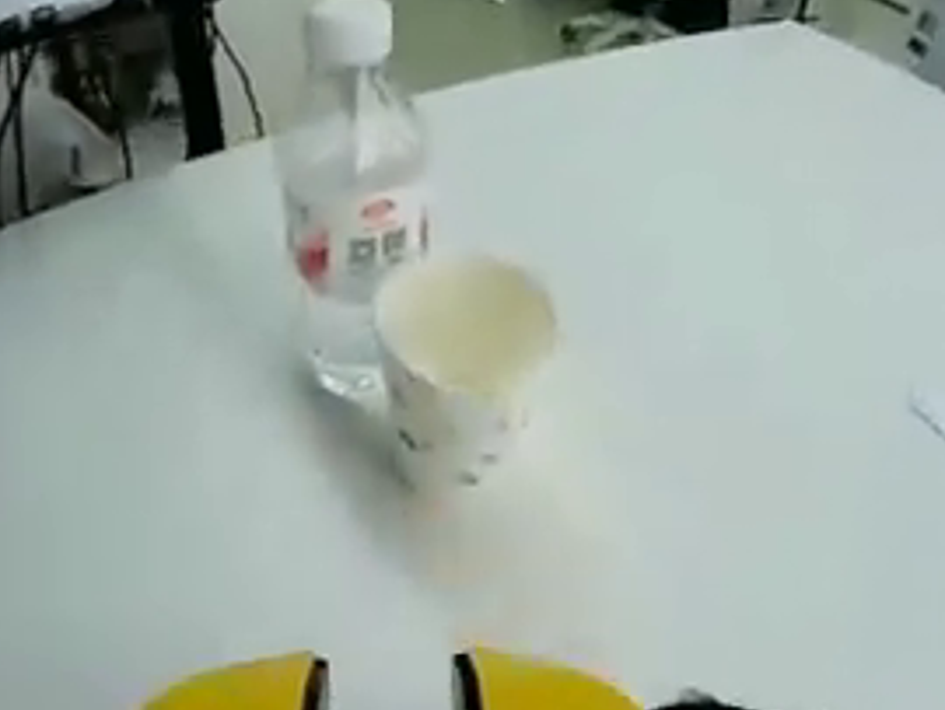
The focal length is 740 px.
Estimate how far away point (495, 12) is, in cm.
323.7
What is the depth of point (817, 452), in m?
0.299
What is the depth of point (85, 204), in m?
0.490
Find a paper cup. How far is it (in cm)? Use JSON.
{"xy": [463, 327], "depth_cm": 26.5}
